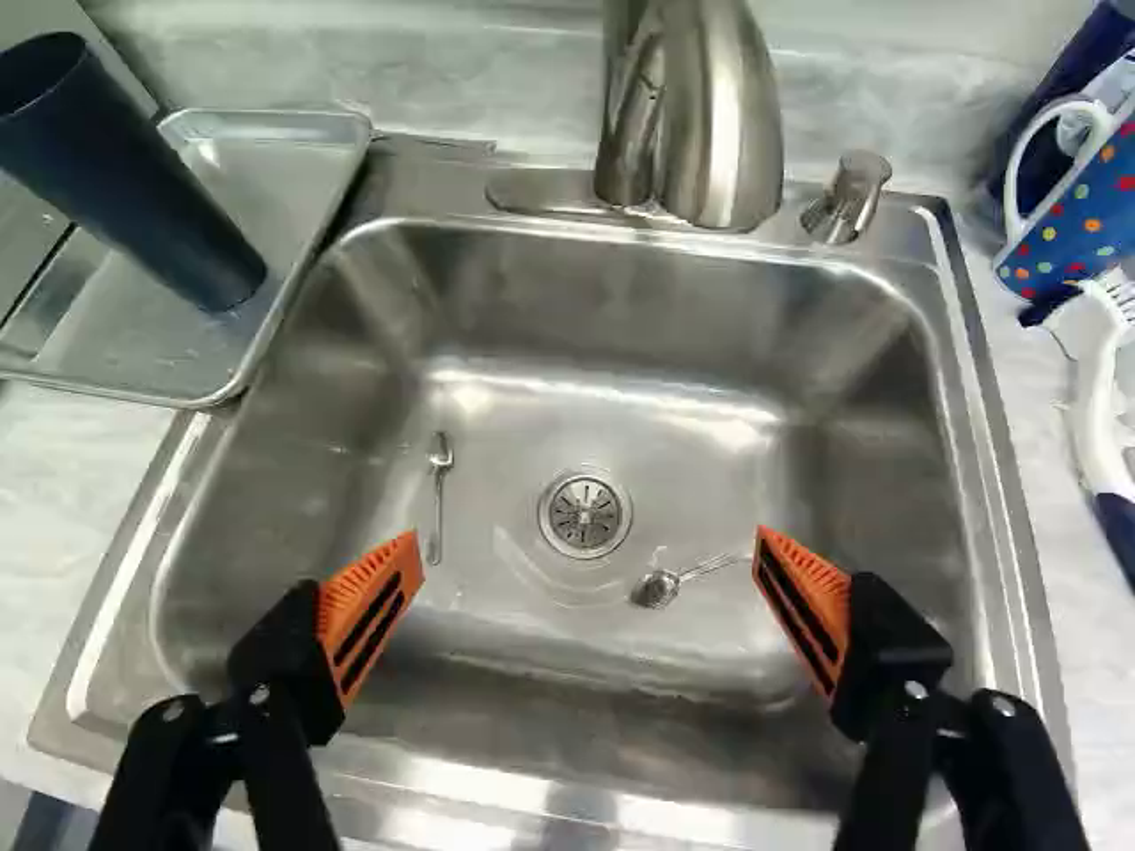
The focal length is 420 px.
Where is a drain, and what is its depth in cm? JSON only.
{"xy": [584, 513], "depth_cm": 51.4}
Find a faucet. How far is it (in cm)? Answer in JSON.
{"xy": [719, 107], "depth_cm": 15.4}
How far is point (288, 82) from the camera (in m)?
0.413
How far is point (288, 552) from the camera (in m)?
0.383
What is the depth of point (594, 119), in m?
0.411
